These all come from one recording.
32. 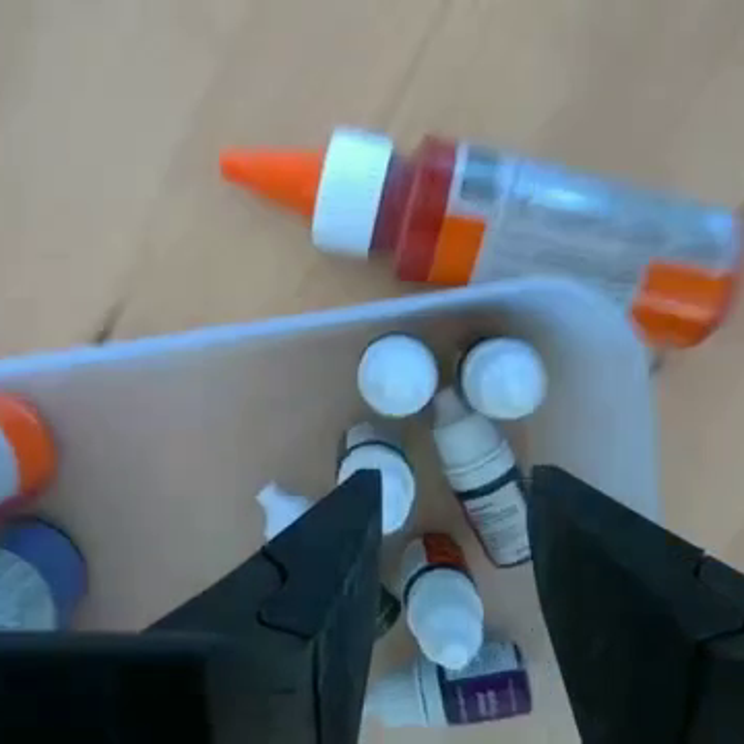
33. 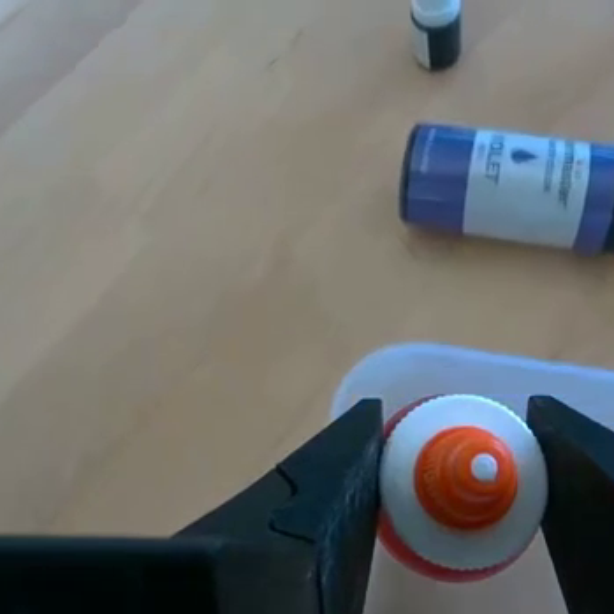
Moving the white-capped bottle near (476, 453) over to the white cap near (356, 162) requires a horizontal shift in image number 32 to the left.
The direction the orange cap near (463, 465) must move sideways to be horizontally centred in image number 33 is left.
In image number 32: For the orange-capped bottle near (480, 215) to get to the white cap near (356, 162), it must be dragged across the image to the left.
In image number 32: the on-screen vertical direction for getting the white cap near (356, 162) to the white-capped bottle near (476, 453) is down
